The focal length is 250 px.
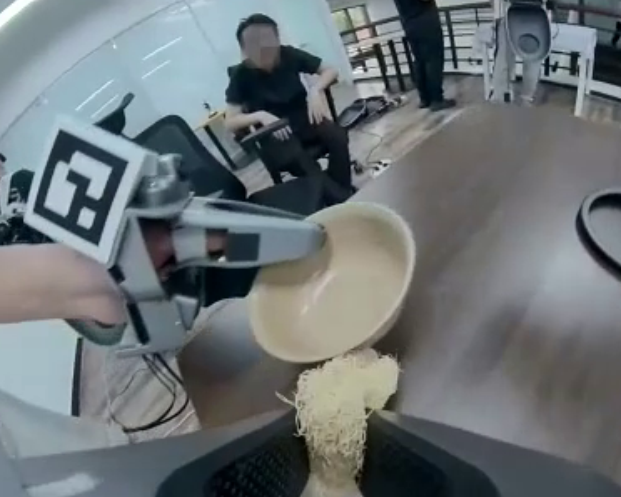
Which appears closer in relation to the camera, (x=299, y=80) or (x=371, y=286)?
(x=371, y=286)

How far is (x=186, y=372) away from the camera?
0.894 ft

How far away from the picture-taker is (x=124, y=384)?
1.397 m

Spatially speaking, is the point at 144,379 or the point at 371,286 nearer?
the point at 371,286

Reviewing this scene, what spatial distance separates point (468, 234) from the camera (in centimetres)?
24.2

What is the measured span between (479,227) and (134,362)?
208.2cm

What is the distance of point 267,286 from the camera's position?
19.0cm

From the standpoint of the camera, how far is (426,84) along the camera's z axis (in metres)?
2.134

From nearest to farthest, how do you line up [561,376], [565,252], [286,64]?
[561,376] < [565,252] < [286,64]

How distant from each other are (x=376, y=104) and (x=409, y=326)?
302.7 cm

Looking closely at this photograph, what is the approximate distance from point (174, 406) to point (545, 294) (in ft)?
5.182

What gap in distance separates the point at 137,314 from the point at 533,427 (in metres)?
0.293

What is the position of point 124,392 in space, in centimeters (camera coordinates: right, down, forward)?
(-129.4, 91.5, 134.8)

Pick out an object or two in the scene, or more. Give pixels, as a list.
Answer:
- scrubber (339,406)

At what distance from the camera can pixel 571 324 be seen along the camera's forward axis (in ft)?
0.443

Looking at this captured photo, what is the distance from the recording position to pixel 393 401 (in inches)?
6.45

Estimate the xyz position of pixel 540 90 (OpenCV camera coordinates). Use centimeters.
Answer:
(233.8, -180.6, 187.2)

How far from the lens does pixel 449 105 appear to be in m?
2.168
